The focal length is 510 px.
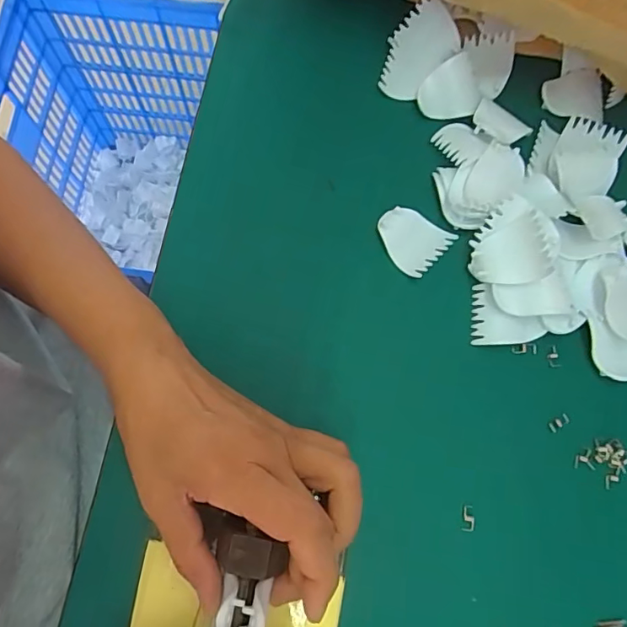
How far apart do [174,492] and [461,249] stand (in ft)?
0.734

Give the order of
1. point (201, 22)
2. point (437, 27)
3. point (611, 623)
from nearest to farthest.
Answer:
point (611, 623)
point (437, 27)
point (201, 22)

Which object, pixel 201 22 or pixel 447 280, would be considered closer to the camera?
pixel 447 280

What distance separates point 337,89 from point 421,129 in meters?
0.066

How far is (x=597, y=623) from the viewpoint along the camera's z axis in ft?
0.911

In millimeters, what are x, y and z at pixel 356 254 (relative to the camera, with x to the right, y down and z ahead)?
(27, -38, 334)

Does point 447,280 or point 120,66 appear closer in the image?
point 447,280

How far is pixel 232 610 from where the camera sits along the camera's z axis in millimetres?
225

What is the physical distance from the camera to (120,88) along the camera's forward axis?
0.970 metres

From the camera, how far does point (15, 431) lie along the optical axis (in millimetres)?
295

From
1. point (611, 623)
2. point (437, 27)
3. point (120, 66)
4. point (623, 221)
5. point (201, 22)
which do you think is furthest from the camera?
point (120, 66)

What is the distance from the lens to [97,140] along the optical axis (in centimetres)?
109.3

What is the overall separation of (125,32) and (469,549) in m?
0.901

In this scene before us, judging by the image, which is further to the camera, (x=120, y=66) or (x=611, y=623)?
(x=120, y=66)

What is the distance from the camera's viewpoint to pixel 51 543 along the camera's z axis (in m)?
0.328

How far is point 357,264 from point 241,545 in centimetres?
18.4

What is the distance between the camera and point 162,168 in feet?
3.519

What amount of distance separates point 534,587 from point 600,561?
1.60 inches

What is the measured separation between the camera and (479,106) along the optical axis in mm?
358

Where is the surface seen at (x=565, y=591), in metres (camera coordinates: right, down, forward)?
(0.140, 0.155, 0.283)

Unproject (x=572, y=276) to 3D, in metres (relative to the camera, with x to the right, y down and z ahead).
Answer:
(0.161, -0.022, 0.326)

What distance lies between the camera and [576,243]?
1.088ft

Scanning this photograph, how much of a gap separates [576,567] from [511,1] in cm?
32.2
